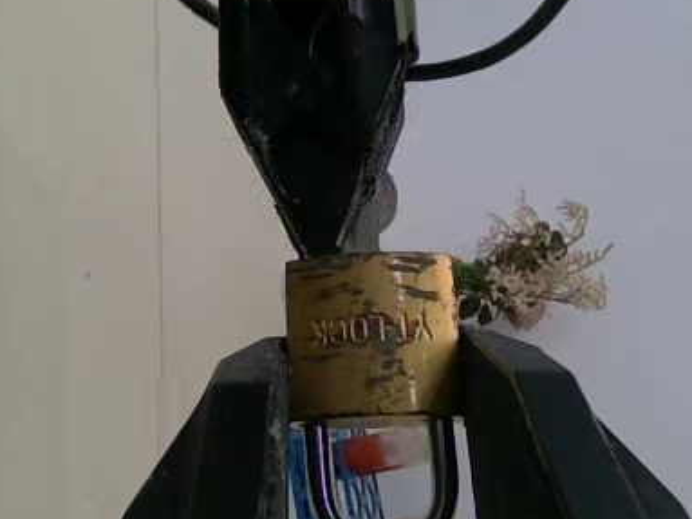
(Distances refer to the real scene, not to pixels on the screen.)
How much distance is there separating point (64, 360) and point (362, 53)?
22.6 centimetres

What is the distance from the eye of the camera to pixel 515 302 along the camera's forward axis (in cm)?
67.1

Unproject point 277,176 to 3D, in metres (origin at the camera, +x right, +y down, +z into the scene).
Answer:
(-0.010, -0.012, 0.108)

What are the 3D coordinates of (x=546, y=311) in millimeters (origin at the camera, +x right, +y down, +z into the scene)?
(203, 54, 738)

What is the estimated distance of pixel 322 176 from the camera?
0.354 ft

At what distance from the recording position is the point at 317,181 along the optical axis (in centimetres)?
10.8

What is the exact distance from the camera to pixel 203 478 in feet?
0.220

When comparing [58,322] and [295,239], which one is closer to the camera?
[295,239]

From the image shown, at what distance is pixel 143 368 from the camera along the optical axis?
13.95 inches

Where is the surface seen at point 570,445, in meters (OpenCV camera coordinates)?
(0.022, 0.018, 0.070)

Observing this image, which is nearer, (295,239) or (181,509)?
(181,509)

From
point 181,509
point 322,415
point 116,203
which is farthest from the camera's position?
point 116,203

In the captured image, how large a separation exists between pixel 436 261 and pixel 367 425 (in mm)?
26

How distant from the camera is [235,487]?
0.066 m

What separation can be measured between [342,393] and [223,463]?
0.029 m

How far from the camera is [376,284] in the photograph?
3.92 inches

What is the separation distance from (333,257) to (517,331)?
2.113 ft

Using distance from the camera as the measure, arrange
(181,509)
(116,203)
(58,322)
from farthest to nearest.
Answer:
(116,203)
(58,322)
(181,509)

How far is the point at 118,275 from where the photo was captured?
1.157 feet

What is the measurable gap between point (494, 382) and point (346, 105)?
0.045m

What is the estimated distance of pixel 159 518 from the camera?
0.213ft
